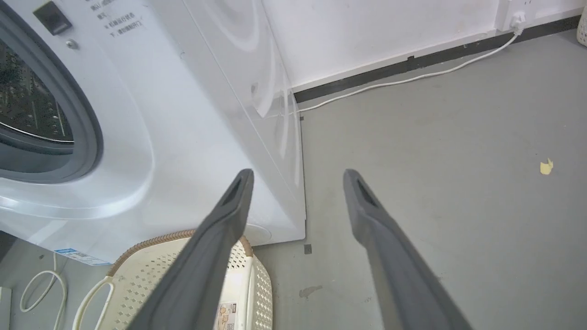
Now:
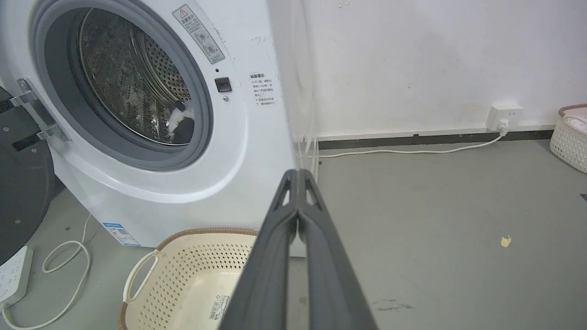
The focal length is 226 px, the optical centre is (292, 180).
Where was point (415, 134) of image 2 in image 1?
[410, 57]
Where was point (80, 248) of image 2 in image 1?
[54, 278]
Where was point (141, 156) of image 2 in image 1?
[41, 166]
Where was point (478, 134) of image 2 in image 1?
[486, 40]
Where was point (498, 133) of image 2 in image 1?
[511, 32]
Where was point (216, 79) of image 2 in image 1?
[37, 12]
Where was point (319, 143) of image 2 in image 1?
[295, 95]
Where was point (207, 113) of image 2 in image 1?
[65, 79]
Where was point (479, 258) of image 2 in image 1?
[516, 198]
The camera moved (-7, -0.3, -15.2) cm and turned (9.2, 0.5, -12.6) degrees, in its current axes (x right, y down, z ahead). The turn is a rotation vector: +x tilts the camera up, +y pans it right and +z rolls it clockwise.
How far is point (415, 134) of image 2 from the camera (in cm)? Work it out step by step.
Same point in image 1: (410, 57)
Lens distortion: small
Without the rotation = (410, 57) rotated by (-9.2, -0.5, 12.6) degrees = (419, 127)
Parallax in y = 127 - 134 = -7 px, too small to triangulate
Depth ≈ 87.2 cm
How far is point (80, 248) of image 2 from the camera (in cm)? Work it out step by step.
Same point in image 1: (54, 278)
Lens distortion: too large to triangulate
Depth ≈ 78.5 cm
